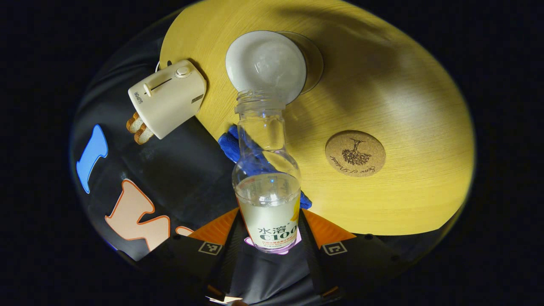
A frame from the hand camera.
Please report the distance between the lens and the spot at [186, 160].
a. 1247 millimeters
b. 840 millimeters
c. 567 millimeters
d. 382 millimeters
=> d
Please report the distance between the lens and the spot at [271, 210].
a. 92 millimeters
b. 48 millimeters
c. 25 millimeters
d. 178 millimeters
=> a
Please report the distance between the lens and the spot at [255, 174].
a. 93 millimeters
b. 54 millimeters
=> a
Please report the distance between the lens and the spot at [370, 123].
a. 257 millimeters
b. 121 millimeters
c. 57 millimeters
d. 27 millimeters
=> b
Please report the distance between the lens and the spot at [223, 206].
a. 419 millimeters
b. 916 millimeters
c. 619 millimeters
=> a
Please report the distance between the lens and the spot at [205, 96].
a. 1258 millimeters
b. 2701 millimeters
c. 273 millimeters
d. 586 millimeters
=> c
